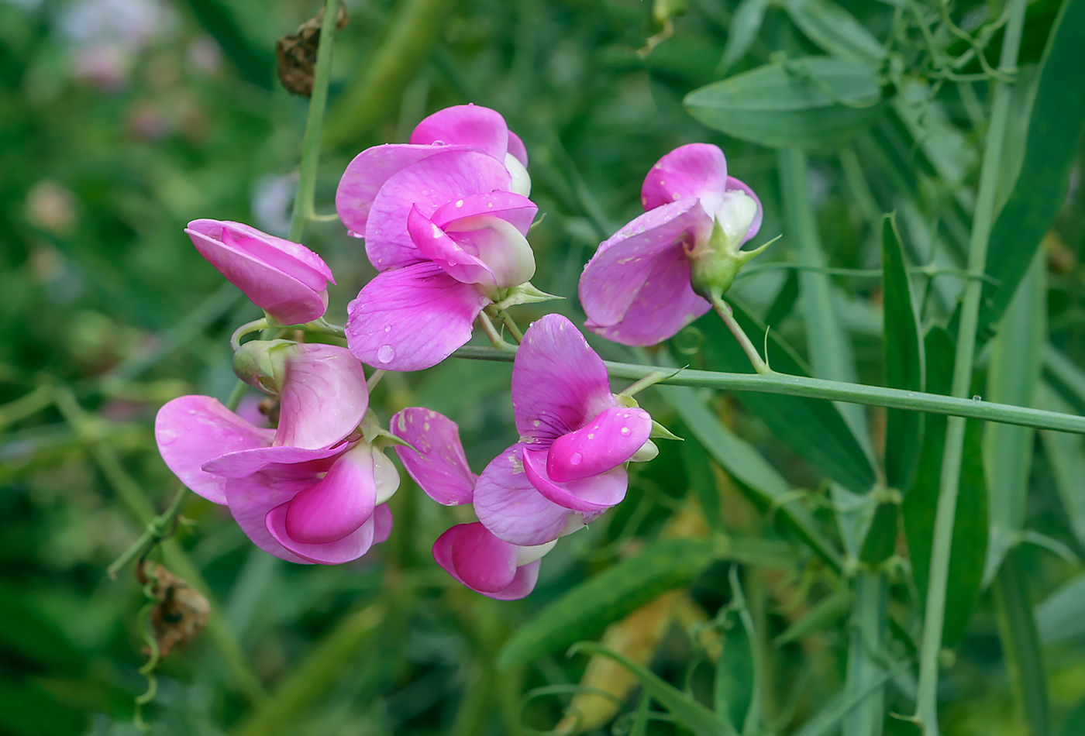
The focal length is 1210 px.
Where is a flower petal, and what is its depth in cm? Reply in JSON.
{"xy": [428, 198], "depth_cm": 14.1}
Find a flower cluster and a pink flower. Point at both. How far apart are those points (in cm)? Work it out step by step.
Flower cluster: pixel (420, 322), depth: about 13.5 cm
Pink flower: pixel (435, 235), depth: about 13.5 cm
Offset in the image plane: about 1.0 cm
Depth offset = 13.5 - 13.5 = 0.0 cm
Distance = sqrt(offset in the image plane^2 + depth offset^2) = sqrt(1.0^2 + 0.0^2) = 1.0 cm
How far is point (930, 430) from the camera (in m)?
0.172
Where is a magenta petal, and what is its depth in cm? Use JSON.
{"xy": [411, 318], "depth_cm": 13.6}
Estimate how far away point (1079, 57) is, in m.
0.167
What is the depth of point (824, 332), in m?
0.207
